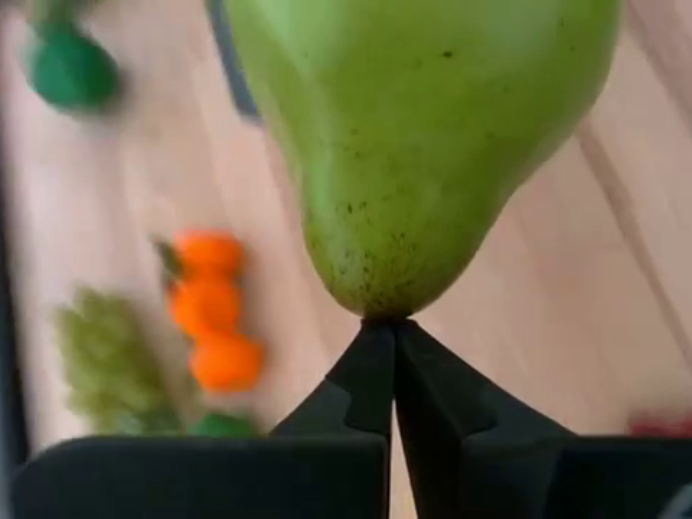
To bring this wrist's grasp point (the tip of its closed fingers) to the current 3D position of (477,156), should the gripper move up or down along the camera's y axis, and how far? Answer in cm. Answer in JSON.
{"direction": "up", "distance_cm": 3.8}

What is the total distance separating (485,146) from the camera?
0.079m

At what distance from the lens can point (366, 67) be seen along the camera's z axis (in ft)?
0.239

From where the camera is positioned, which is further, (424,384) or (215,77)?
(215,77)

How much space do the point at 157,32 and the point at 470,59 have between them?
16.88 inches

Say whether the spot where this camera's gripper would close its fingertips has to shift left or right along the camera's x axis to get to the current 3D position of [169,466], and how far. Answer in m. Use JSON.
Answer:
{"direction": "left", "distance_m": 0.025}

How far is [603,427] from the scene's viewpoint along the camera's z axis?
231 millimetres

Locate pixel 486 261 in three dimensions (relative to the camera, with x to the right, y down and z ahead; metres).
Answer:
(0.081, 0.001, 0.268)

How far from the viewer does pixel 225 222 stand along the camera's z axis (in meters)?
0.354

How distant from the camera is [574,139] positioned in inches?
10.10

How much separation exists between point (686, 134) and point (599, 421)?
0.153m

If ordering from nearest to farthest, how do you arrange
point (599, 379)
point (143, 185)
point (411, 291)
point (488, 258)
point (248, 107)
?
1. point (411, 291)
2. point (599, 379)
3. point (488, 258)
4. point (248, 107)
5. point (143, 185)

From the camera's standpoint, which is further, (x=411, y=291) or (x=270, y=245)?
(x=270, y=245)

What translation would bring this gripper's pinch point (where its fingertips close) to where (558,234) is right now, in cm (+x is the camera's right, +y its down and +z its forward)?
(10.5, -3.4, 14.4)

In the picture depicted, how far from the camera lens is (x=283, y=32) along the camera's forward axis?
0.249ft

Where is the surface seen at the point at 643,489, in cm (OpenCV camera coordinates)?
(2.3, 1.8, 3.5)

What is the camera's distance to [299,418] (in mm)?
63

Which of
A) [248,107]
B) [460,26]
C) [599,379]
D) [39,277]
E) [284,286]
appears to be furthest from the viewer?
[39,277]

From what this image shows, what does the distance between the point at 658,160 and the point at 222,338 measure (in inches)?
10.52

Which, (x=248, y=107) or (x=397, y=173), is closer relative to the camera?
(x=397, y=173)

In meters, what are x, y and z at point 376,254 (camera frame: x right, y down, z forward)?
(0.006, -0.001, 0.085)

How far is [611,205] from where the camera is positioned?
0.244 metres

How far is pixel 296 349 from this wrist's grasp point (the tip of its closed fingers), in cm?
21.3

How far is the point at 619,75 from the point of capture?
251 mm

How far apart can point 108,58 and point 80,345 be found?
0.249 meters

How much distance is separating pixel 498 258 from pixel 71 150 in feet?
1.332

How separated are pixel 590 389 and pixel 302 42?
232mm
